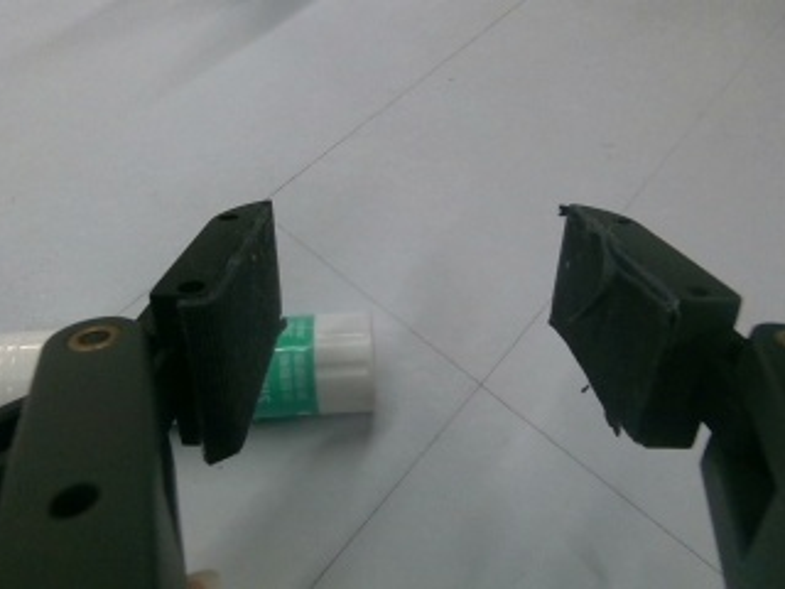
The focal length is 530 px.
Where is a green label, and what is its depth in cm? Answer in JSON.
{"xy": [285, 396], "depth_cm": 12.5}
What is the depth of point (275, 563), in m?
0.123
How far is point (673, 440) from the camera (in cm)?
8.5
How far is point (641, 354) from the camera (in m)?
0.084
